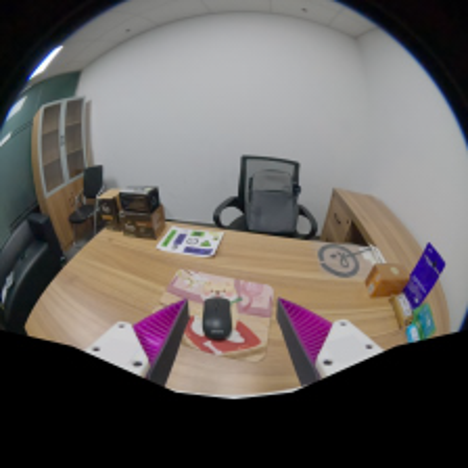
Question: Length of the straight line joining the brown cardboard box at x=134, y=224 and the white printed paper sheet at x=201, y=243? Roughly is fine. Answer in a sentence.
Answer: The Euclidean distance from the brown cardboard box at x=134, y=224 to the white printed paper sheet at x=201, y=243 measures 25 cm.

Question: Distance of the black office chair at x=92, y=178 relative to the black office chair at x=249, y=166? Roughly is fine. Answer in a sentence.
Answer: distance from the black office chair at x=249, y=166 to the black office chair at x=92, y=178 is roughly 182 cm

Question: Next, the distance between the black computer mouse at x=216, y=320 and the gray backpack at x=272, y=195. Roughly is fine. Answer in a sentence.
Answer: Measured in 3D, the distance from the black computer mouse at x=216, y=320 to the gray backpack at x=272, y=195 is 94 cm.

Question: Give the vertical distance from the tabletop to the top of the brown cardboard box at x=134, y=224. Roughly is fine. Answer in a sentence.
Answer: The top of the brown cardboard box at x=134, y=224 is 10 cm above the tabletop.

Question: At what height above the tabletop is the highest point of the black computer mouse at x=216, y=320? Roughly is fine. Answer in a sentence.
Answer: The top of the black computer mouse at x=216, y=320 is 4 cm above the tabletop.

